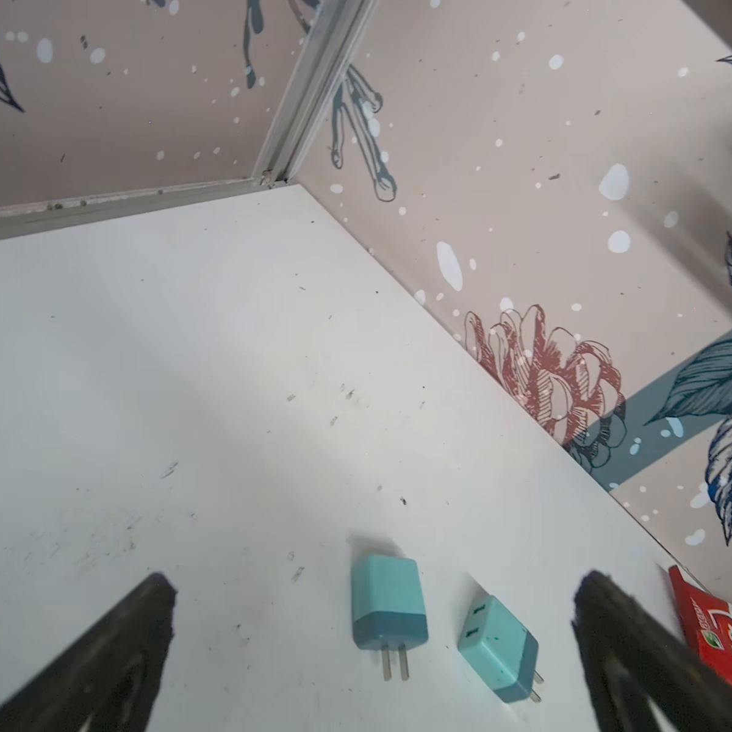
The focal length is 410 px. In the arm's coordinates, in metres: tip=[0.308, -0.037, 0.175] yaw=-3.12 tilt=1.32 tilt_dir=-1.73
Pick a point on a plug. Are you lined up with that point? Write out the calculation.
Plug: at (383, 577)
Going straight down, the gripper lands at: (165, 706)
Error right in the picture ≈ 0.104 m
Error up in the picture ≈ 0.062 m
Picture right, in the arm's axes = (cos(yaw), sin(yaw)) = (cos(-3.12), sin(-3.12)) = (-1.000, -0.022)
Picture up, in the arm's axes = (-sin(yaw), cos(yaw)) = (0.022, -1.000)
Move = error right * picture right + error up * picture up = 0.104 * (-1.000, -0.022) + 0.062 * (0.022, -1.000) = (-0.103, -0.064) m
Target = tip + move = (0.308, -0.037) + (-0.103, -0.064) = (0.205, -0.101) m
Distance to move = sqrt((-0.103)^2 + (-0.064)^2) = 0.121 m
Lined up (within 0.02 m)? 0.121 >= 0.02, so no
